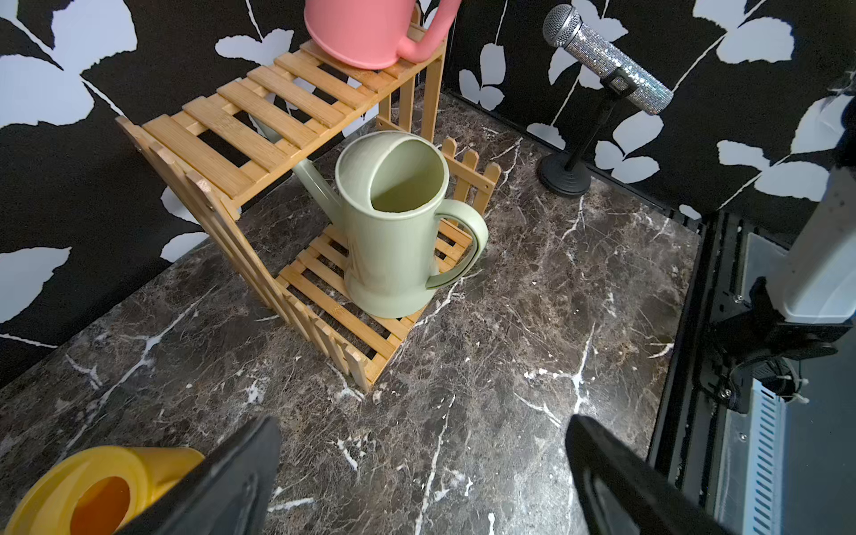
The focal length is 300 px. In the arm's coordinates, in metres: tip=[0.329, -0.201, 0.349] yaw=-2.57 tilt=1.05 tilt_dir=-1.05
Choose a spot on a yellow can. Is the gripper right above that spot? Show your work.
Yellow can: pixel (92, 491)
Spot straight below the gripper: (400, 458)
Gap right in the picture ~ -0.254 m
Gap up in the picture ~ -0.023 m
Picture right, in the arm's axes = (cos(yaw), sin(yaw)) = (cos(-2.57), sin(-2.57)) = (-0.841, -0.541)
Picture up, in the arm's axes = (-sin(yaw), cos(yaw)) = (0.541, -0.841)
Move = gap right * picture right + gap up * picture up = -0.254 * (-0.841, -0.541) + (-0.023) * (0.541, -0.841) = (0.201, 0.157) m
Goal = tip + move = (0.329, -0.201) + (0.201, 0.157) = (0.530, -0.044) m
Length of the move = sqrt(0.201**2 + 0.157**2) = 0.255 m
Lined up (within 0.02 m)? 0.255 >= 0.02, so no
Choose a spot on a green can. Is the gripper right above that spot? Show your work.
Green can: pixel (394, 223)
Spot straight below the gripper: (400, 458)
Gap right in the picture ~ -0.014 m
Gap up in the picture ~ 0.168 m
Picture right, in the arm's axes = (cos(yaw), sin(yaw)) = (cos(-2.57), sin(-2.57)) = (-0.841, -0.541)
Picture up, in the arm's axes = (-sin(yaw), cos(yaw)) = (0.541, -0.841)
Move = gap right * picture right + gap up * picture up = -0.014 * (-0.841, -0.541) + 0.168 * (0.541, -0.841) = (0.103, -0.134) m
Goal = tip + move = (0.329, -0.201) + (0.103, -0.134) = (0.432, -0.335) m
Length of the move = sqrt(0.103**2 + (-0.134)**2) = 0.169 m
Lined up (within 0.02 m)? 0.169 >= 0.02, so no
